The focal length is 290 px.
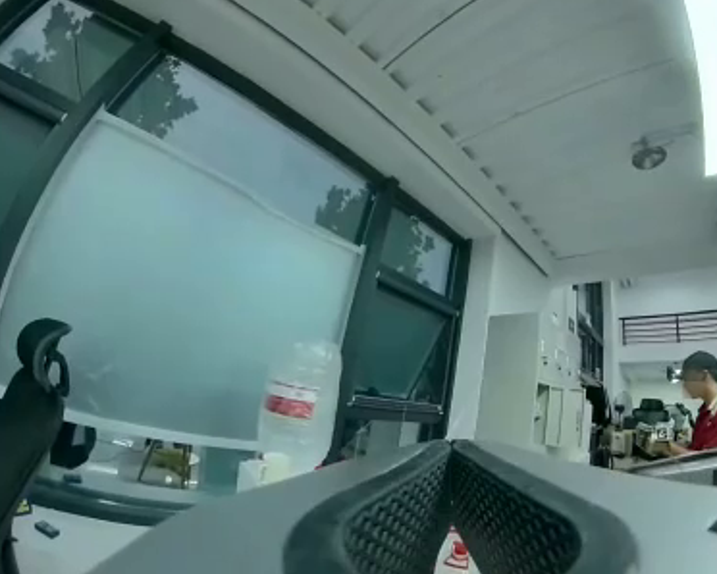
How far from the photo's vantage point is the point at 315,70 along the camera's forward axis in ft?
4.574

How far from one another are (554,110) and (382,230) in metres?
1.321

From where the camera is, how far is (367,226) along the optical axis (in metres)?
1.917

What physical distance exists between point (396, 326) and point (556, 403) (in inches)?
50.21

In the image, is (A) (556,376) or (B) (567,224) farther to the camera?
(B) (567,224)

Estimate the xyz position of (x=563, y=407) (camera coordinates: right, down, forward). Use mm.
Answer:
(1394, 858, 1591)

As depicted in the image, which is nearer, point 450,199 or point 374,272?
point 374,272

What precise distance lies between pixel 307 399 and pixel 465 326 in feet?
5.115

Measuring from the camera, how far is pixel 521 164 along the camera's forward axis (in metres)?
1.823

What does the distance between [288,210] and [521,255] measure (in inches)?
82.36

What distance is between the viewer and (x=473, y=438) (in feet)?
5.621

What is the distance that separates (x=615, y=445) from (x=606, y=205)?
408.3 centimetres

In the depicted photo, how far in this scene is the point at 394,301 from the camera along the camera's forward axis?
195.0 cm

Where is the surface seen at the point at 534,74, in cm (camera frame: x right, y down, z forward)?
(88.2, -120.8, 120.6)

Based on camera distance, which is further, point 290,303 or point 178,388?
point 290,303

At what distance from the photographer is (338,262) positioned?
1.784 meters

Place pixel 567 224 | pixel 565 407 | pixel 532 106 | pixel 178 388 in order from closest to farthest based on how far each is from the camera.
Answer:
pixel 178 388 < pixel 532 106 < pixel 565 407 < pixel 567 224

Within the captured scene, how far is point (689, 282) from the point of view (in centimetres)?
336.1

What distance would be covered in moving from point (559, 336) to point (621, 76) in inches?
70.41

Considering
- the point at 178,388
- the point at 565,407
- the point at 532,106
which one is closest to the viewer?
the point at 178,388

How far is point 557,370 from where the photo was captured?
1695 mm

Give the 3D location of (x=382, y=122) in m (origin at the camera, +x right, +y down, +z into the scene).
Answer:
(0.104, -0.976, 1.621)

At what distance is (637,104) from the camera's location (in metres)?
1.027
